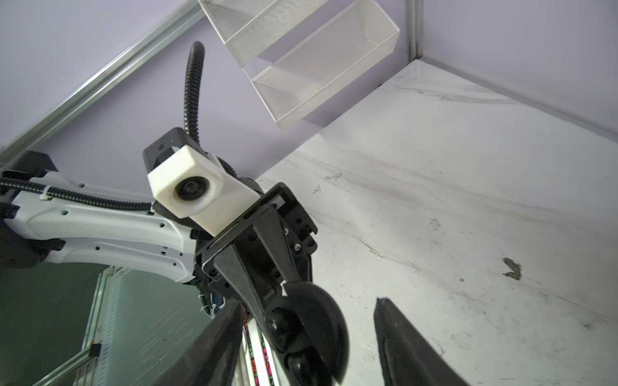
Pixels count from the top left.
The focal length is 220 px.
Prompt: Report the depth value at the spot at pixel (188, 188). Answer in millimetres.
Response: 137

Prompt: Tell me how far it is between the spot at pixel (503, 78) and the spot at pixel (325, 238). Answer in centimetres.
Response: 54.6

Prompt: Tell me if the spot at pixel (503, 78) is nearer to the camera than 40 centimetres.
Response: No.

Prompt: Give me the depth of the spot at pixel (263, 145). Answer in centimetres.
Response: 67.1

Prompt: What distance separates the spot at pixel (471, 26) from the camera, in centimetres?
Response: 51.0

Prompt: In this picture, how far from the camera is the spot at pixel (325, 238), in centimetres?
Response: 50.0

